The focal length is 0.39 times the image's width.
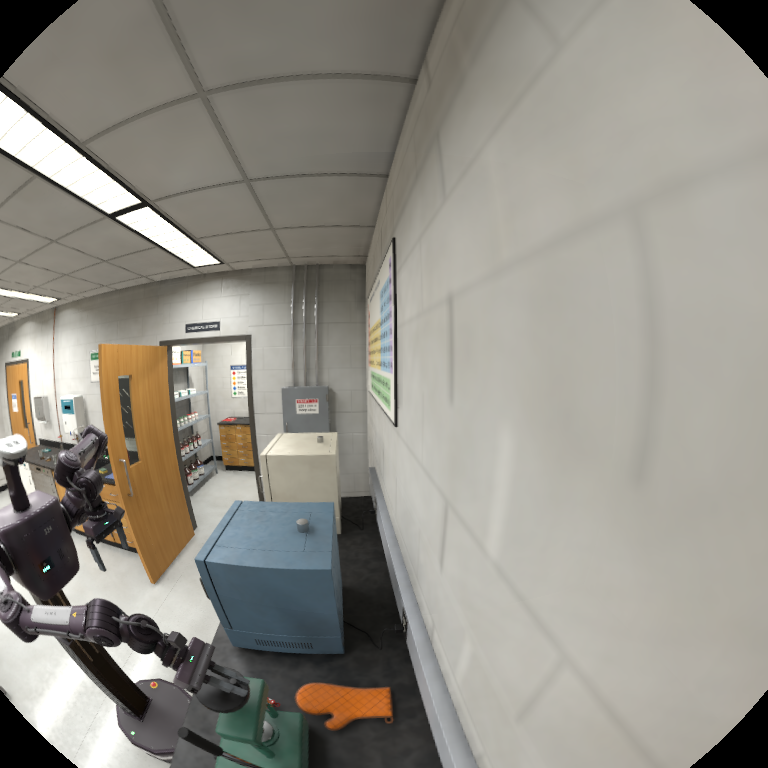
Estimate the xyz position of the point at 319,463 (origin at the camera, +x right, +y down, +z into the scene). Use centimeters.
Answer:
(-34.5, 42.5, 151.7)

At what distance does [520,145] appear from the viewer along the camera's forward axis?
0.794ft

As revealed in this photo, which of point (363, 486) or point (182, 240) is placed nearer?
point (182, 240)

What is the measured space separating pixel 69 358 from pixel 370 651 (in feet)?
14.165

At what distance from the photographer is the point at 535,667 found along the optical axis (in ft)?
0.658

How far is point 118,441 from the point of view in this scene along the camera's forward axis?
5.302 ft

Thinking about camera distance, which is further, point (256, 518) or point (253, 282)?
point (253, 282)

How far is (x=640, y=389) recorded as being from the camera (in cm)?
15.2

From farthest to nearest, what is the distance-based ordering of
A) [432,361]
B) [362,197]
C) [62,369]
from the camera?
[62,369] > [362,197] > [432,361]

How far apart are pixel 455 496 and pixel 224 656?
41.21 inches

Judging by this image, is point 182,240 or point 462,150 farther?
point 182,240

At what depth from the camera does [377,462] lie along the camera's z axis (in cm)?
192.8

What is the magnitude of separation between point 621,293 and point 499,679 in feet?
1.714

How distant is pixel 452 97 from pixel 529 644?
2.952ft

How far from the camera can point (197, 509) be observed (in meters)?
3.144

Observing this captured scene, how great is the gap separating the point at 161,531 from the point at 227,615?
84.22 inches

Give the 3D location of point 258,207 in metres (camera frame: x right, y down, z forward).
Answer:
(-0.714, -1.004, 1.371)

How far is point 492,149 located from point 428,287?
384 mm

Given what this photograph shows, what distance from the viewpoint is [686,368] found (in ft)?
0.368

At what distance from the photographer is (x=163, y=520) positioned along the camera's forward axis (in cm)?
204.9

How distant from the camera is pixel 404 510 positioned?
101.6 cm

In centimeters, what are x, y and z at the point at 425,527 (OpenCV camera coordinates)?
(11.2, 38.6, 72.7)

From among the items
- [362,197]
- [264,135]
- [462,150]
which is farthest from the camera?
[362,197]
